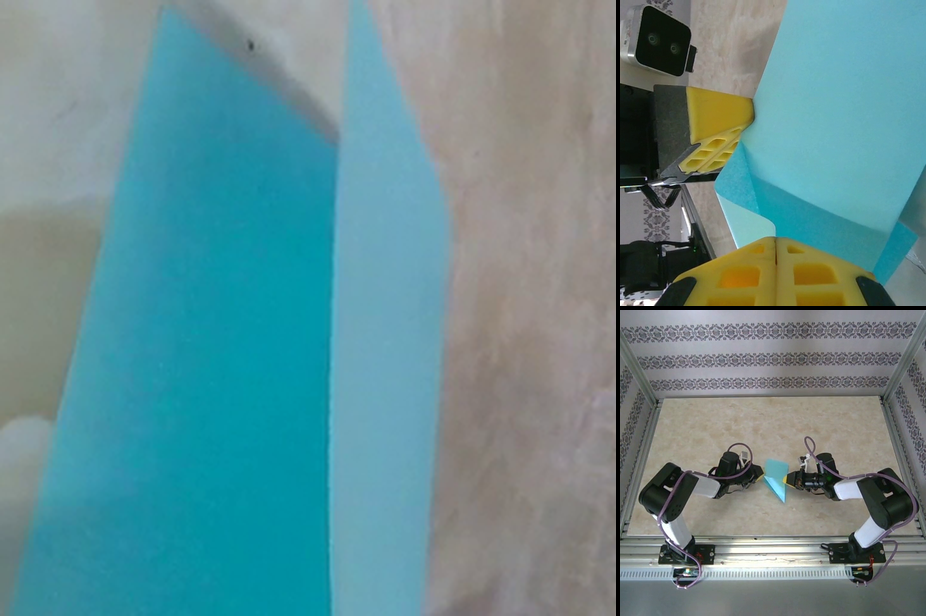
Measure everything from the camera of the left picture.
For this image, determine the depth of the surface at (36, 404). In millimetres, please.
Around 106 mm.
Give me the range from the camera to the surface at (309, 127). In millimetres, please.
Somewhere near 148 mm.
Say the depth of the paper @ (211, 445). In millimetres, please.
Close to 135 mm.
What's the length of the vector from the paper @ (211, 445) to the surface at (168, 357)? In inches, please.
Looks like 0.7 in.
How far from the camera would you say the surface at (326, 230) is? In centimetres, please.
Its depth is about 15.5 cm.
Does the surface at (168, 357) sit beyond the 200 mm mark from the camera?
No.
